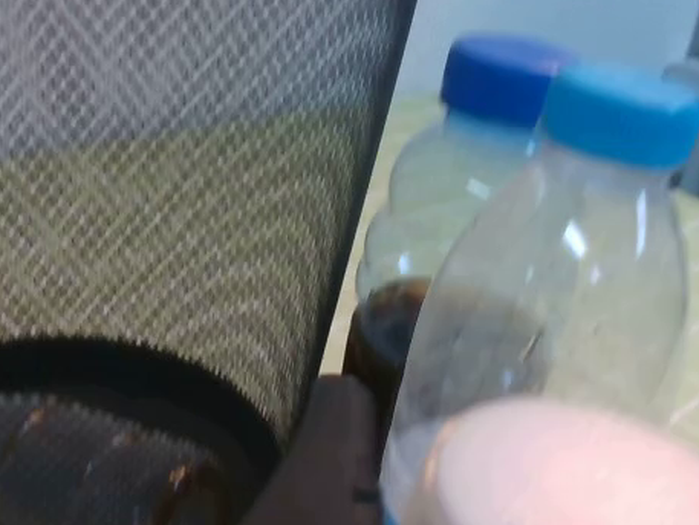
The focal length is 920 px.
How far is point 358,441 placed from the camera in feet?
0.302

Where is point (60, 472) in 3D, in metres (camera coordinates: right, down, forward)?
(-0.098, 0.071, 0.311)

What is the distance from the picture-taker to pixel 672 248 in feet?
0.703

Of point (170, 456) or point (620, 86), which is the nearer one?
point (620, 86)

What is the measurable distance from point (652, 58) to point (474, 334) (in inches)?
38.76

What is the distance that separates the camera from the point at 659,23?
43.06 inches

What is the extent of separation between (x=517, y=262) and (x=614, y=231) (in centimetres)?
2.3

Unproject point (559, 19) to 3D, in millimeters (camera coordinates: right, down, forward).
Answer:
(217, -254, 978)

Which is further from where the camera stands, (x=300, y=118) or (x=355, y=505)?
(x=300, y=118)

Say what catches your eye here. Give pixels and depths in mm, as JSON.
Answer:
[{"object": "cap", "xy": [586, 510], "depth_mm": 105}]

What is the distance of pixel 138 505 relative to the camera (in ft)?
0.947

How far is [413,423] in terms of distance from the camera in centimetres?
24.4

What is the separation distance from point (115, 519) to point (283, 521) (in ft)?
0.750

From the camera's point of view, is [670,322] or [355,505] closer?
[355,505]

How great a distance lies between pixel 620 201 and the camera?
0.211m

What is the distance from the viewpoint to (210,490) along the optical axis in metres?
0.310

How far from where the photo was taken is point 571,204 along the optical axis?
0.214 meters

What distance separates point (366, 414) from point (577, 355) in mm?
130
